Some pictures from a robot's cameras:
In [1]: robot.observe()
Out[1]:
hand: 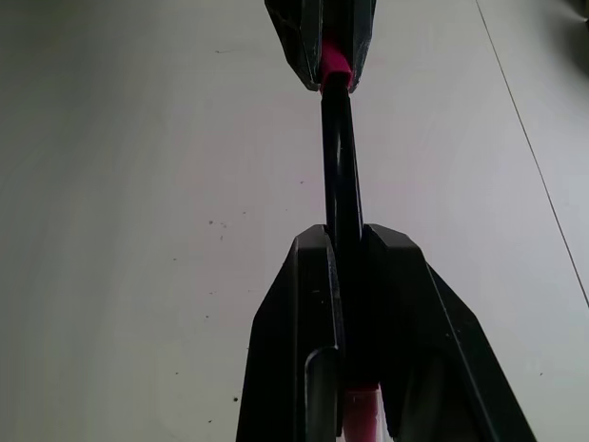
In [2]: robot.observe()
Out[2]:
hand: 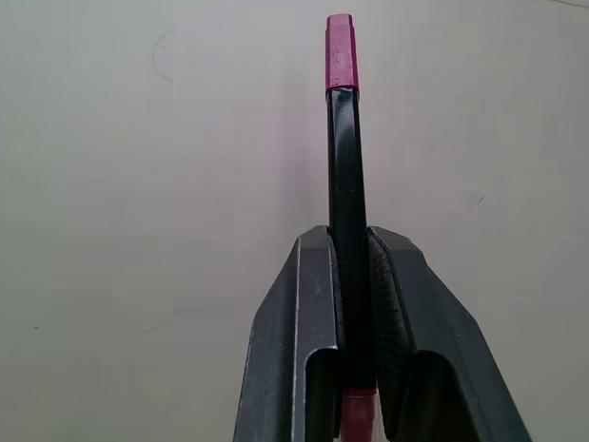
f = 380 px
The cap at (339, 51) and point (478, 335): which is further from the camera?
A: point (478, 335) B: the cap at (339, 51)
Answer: B
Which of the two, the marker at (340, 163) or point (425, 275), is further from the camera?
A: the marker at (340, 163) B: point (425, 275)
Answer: A
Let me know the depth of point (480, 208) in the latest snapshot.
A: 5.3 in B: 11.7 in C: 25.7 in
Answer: A
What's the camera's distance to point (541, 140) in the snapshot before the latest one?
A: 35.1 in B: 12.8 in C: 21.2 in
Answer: B
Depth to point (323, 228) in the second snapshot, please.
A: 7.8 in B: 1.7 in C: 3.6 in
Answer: C
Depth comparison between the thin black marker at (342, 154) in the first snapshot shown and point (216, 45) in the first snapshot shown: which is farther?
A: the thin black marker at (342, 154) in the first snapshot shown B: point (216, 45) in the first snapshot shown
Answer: B
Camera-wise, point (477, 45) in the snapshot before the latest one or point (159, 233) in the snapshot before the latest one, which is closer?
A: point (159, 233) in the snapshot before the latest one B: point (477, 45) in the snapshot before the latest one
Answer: A
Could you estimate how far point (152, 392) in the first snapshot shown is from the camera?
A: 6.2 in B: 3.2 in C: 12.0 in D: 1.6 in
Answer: A
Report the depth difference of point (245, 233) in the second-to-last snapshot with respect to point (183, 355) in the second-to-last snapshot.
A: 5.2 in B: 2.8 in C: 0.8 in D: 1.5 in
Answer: D
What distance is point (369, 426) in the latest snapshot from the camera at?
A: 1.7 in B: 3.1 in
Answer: B
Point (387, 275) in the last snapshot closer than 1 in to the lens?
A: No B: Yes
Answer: A
